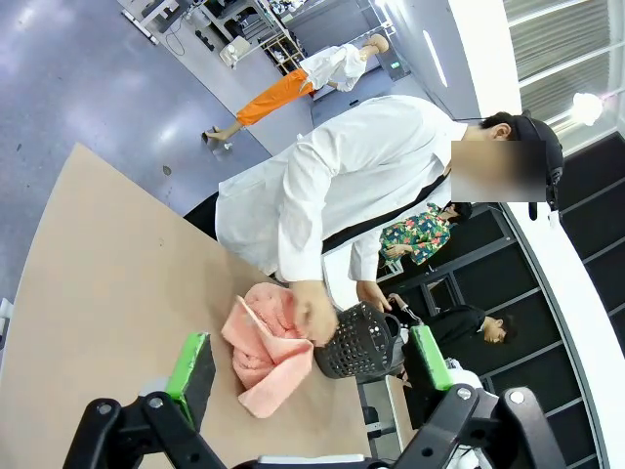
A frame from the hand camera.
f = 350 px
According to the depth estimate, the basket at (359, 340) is 100 cm from the camera.
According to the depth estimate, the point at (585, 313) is 348 cm from the camera.
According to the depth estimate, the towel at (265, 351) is 75 cm from the camera.
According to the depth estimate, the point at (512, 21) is 299 cm from the camera.
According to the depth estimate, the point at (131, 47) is 227 cm from the camera.
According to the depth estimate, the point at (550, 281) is 394 cm from the camera.
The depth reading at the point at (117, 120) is 190 cm.
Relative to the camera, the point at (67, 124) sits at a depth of 151 cm.
